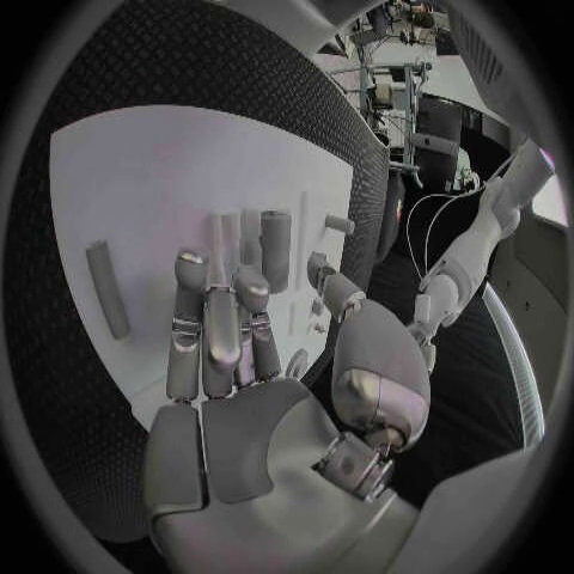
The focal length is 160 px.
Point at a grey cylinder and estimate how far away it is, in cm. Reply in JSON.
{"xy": [275, 226], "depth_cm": 12.7}
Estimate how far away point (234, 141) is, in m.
0.105
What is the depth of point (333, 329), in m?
0.473
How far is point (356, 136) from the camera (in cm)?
25.2
